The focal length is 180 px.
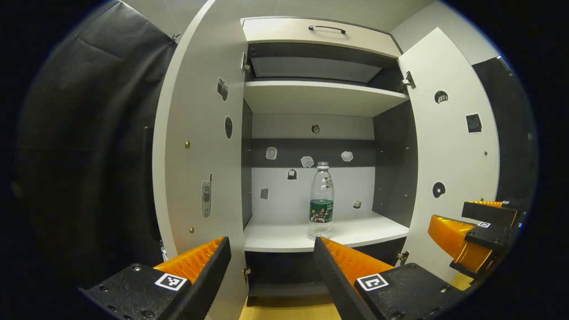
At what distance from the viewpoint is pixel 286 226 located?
509mm

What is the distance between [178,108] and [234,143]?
0.188 meters

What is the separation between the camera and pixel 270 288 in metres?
0.376

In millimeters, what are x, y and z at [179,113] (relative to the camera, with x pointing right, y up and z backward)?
(-88, 45, -124)

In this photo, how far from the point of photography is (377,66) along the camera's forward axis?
1.527 ft

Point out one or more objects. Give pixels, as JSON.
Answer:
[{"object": "clear plastic bottle", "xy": [321, 201]}]

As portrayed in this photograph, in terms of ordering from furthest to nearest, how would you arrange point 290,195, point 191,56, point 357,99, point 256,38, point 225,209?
point 290,195
point 357,99
point 256,38
point 225,209
point 191,56

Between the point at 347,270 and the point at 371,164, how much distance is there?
2.097 feet

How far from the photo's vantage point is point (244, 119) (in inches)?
19.17

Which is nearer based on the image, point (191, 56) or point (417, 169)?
point (191, 56)

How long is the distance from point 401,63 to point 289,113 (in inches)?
17.96

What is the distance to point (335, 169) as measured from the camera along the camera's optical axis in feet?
2.085

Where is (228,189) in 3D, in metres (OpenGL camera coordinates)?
(-0.090, -0.055, -0.270)

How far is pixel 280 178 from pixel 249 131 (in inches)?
8.52

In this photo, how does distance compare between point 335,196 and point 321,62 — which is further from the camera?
point 335,196

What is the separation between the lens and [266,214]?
623 mm

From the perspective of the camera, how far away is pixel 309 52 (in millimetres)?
437

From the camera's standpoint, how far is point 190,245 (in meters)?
0.129
